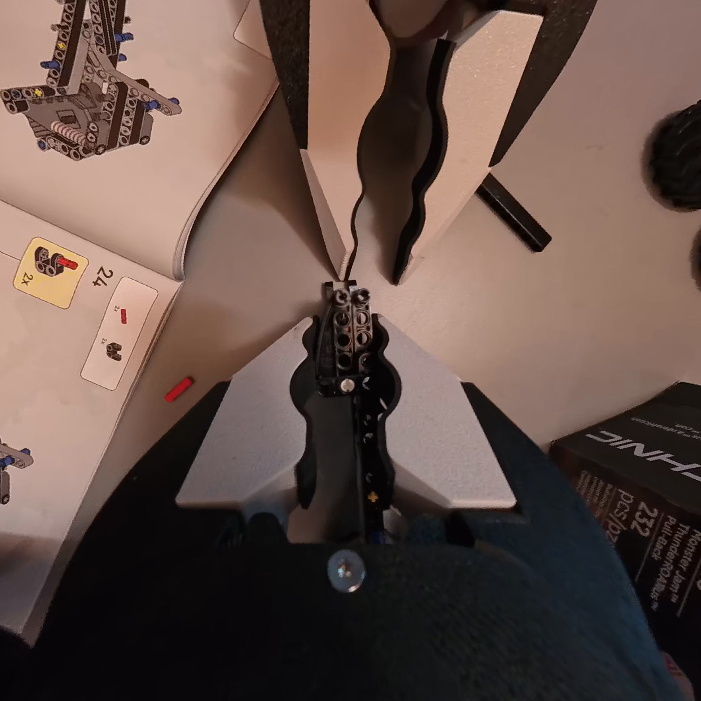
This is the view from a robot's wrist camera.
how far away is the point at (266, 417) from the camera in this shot 3.2 inches
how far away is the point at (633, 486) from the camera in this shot 5.6 inches
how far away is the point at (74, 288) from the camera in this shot 5.9 inches
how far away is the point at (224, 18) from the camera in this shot 5.9 inches
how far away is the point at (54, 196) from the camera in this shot 5.2 inches
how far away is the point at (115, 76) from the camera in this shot 5.4 inches
